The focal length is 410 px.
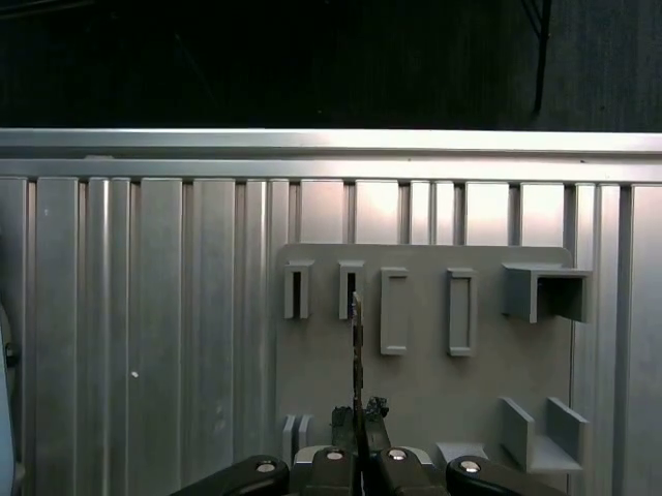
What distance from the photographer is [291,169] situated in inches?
11.71

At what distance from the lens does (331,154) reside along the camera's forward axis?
0.299 meters

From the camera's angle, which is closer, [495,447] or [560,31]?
[495,447]

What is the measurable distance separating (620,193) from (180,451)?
0.374m

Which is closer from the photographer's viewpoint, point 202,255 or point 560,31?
point 202,255

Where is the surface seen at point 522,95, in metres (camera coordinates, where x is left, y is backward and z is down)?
(-0.534, -1.123, -0.437)

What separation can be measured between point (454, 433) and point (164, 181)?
27.7 cm

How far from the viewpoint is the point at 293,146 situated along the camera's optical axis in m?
0.296

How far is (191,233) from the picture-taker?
30.2 cm

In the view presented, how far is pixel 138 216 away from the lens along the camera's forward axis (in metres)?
0.304

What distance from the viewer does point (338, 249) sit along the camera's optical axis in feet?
0.955

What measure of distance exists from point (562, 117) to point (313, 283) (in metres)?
1.132

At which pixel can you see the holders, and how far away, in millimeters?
(394, 311), 281 millimeters

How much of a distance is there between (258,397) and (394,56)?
3.547 feet

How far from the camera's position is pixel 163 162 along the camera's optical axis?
0.300 meters

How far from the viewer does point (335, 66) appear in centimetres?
113.0

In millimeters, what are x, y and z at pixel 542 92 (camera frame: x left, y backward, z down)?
(-591, -1127, -448)
